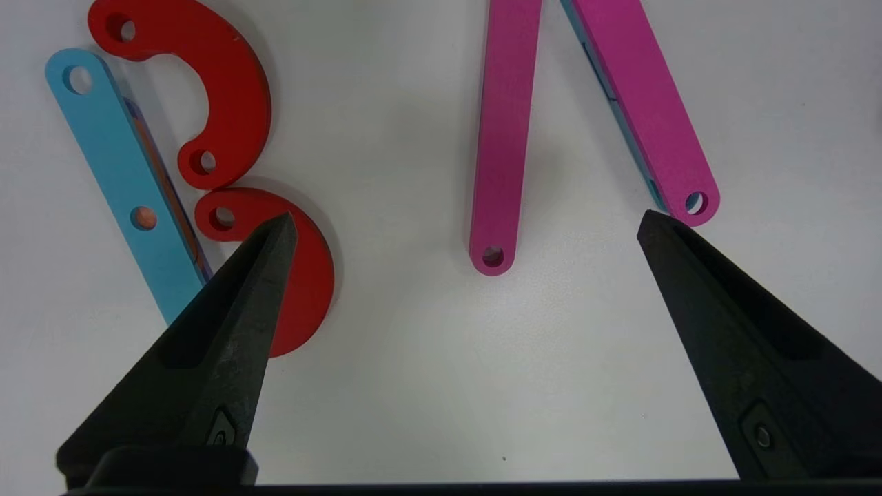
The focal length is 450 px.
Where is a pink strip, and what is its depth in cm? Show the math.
Location: (513, 23)
Opposite edges: (479, 134), (527, 139)
Apparent size = sqrt((527 - 479)^2 + (139 - 134)^2) = 48 px
Real size ≈ 1.8 cm
Distance from the camera = focal length * real size / apparent size = 450 * 1.8 / 48 = 16.9 cm
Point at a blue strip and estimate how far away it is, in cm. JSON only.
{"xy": [96, 112], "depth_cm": 15.5}
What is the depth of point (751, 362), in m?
0.08
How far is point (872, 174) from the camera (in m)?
0.19
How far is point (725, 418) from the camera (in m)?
0.09
